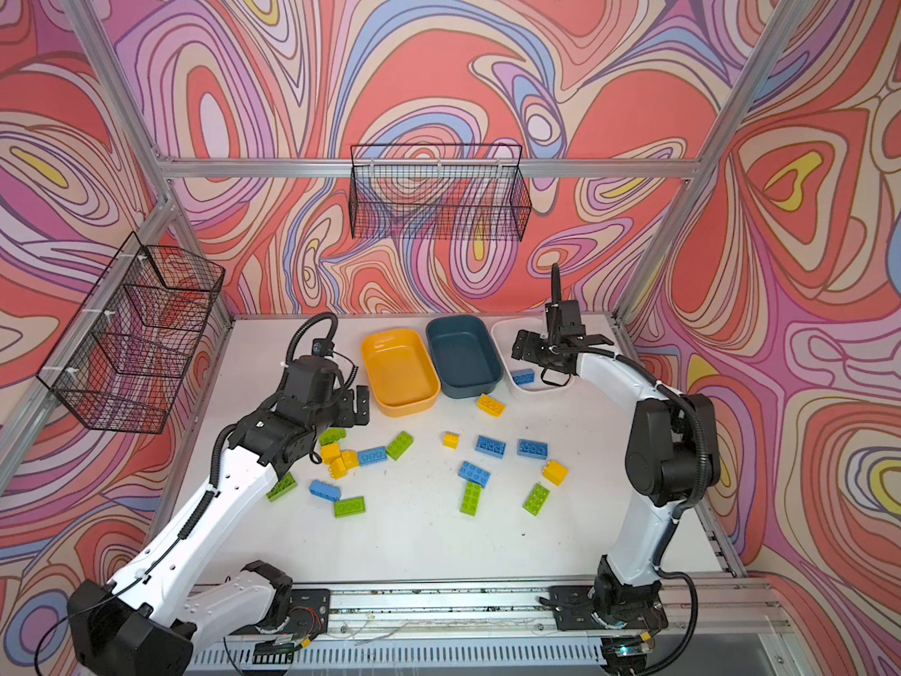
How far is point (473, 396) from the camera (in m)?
1.049
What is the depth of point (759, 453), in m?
0.784
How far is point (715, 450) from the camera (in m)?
0.525
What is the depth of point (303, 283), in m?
1.197
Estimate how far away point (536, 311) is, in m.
1.289
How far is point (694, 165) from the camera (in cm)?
92.9
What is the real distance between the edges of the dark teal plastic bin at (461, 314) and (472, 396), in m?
0.242
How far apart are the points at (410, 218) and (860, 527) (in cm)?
100.3
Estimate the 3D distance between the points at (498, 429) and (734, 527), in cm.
51.4
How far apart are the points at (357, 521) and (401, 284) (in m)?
0.663
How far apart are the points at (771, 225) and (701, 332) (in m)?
0.261
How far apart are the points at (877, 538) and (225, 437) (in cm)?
90.4
